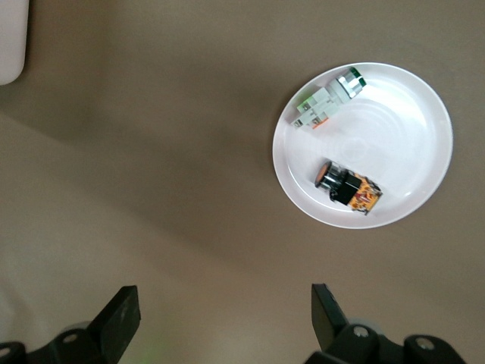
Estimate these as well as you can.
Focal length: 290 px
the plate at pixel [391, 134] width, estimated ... 7.3 inches
